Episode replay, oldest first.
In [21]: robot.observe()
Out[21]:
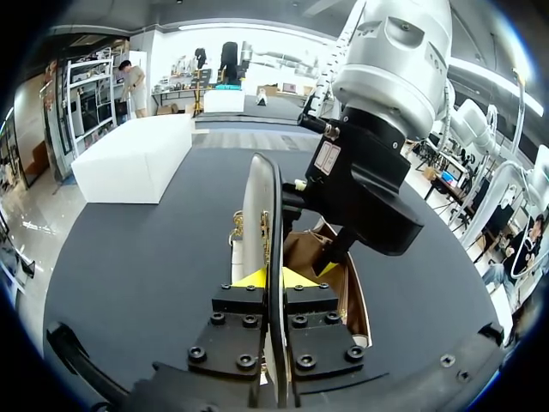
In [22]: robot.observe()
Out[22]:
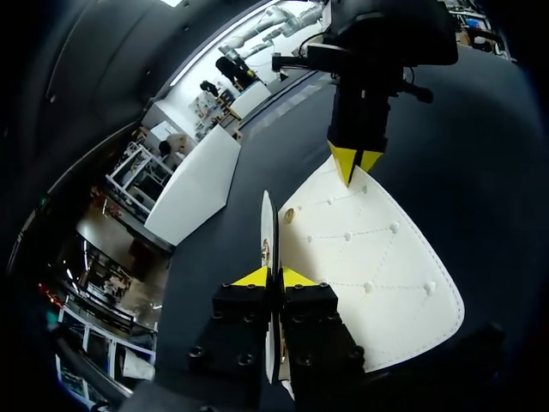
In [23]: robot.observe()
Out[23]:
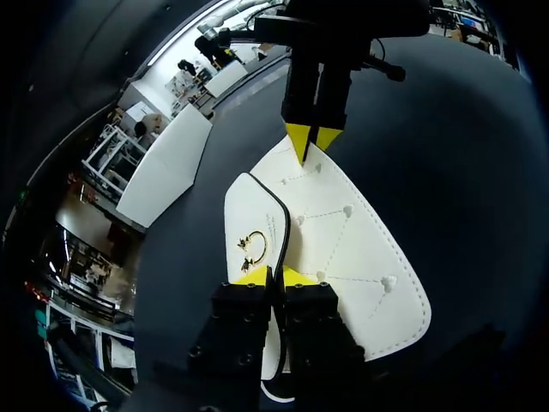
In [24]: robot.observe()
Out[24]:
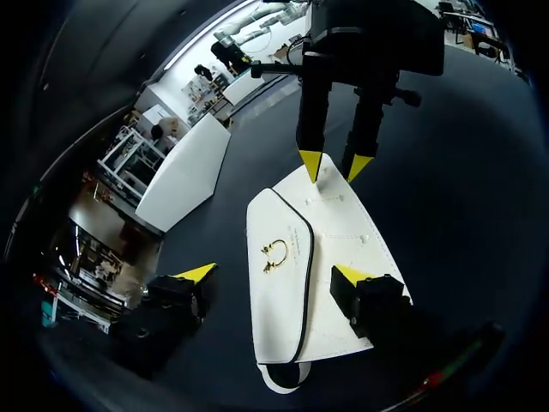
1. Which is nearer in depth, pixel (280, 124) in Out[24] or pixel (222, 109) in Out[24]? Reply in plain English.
Should be pixel (280, 124) in Out[24].
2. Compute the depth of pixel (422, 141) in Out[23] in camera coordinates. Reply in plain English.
6.0 inches, roughly.
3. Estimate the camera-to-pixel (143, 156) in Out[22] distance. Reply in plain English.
It's roughly 129.5 inches from the lens.
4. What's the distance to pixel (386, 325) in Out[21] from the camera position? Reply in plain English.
It's 9.2 inches away.
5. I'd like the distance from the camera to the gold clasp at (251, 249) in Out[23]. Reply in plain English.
Approximately 5.7 inches.
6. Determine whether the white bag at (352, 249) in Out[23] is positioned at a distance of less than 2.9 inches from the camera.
nope
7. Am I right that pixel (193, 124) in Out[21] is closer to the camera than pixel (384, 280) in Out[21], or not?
nope
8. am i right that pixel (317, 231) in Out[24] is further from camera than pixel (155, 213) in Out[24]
nope
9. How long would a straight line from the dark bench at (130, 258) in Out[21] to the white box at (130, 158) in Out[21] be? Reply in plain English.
It comes to 8.9 inches.
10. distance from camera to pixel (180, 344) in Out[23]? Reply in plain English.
7.6 inches or so.
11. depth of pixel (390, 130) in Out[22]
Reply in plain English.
Close to 9.5 inches.
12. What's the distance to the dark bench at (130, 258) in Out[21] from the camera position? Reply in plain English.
Somewhere near 10.6 inches.
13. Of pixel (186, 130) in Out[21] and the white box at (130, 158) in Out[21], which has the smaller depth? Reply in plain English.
The white box at (130, 158) in Out[21] sits closer.
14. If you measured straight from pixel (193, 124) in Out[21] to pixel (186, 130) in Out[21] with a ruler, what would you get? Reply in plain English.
Around 20.1 inches.
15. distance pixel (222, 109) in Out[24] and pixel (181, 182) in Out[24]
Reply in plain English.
Looks like 192.2 inches.
